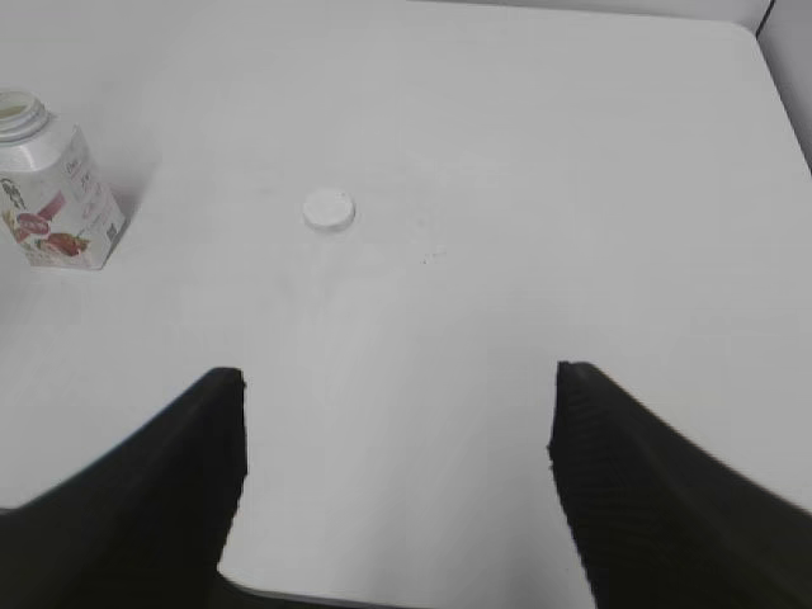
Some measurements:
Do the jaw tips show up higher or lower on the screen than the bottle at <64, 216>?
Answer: lower
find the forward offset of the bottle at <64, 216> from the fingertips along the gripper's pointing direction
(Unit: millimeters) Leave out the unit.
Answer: 299
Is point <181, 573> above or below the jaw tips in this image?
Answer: below
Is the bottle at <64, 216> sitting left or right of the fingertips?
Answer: left
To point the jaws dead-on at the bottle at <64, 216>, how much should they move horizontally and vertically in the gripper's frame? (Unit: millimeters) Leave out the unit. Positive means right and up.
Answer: -217, -58
